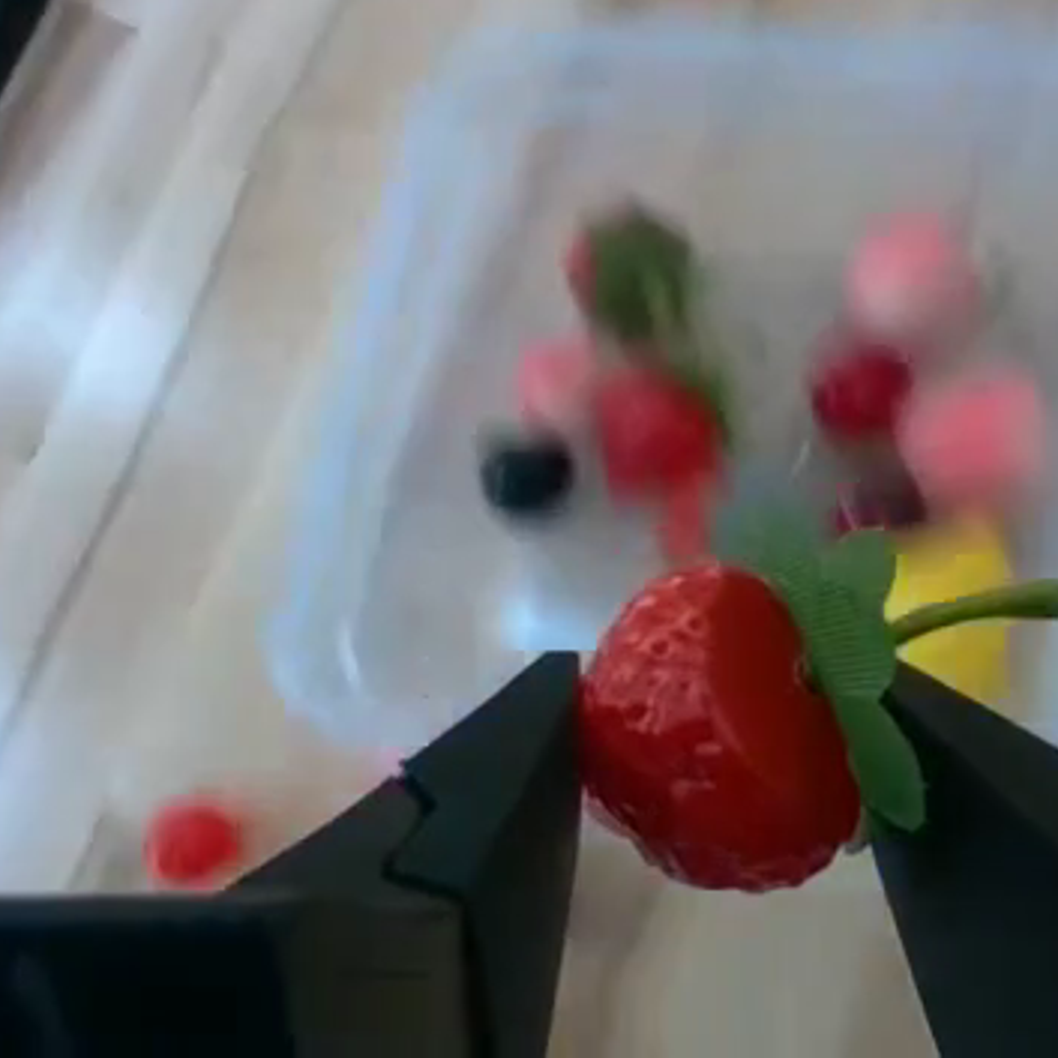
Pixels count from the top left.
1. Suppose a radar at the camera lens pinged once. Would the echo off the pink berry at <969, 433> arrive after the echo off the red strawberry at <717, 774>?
Yes
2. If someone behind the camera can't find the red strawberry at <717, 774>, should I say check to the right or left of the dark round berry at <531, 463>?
Right
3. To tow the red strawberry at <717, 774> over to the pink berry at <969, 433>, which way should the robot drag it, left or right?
Right
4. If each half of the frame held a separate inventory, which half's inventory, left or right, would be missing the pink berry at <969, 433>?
Left
